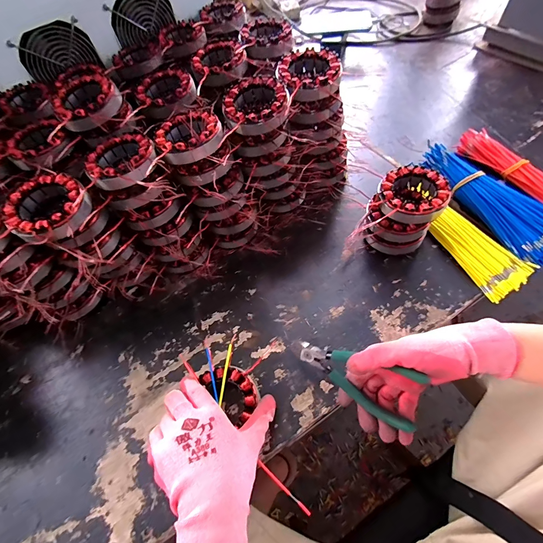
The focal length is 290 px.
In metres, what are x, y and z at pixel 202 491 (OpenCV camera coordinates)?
(-0.056, 0.179, 0.239)

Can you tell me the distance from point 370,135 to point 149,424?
632 mm

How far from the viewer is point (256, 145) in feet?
1.30

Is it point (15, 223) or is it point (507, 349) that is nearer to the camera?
point (507, 349)

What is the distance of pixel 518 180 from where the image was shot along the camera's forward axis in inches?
18.89

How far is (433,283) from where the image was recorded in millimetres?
416

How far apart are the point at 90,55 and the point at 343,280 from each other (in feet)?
1.92

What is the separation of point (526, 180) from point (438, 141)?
0.521 ft

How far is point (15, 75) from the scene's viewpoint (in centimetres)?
48.0

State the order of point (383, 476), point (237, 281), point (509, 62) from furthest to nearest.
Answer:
point (383, 476), point (509, 62), point (237, 281)

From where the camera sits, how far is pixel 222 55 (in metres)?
0.48

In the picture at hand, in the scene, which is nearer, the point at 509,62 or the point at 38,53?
the point at 38,53

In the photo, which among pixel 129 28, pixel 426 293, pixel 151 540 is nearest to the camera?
pixel 151 540

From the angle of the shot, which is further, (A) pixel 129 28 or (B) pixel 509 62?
(B) pixel 509 62

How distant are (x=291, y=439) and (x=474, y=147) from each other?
1.847 ft

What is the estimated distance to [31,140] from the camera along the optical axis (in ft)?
1.38

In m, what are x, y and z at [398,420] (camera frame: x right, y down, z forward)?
(0.131, 0.154, 0.303)

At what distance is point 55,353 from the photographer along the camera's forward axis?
43.4 cm

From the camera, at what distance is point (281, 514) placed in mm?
732

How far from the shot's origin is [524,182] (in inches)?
18.67

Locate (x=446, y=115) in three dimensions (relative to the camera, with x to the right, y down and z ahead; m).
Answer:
(0.365, -0.325, 0.612)

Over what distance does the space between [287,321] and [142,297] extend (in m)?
0.23

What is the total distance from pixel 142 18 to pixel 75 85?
0.770 ft
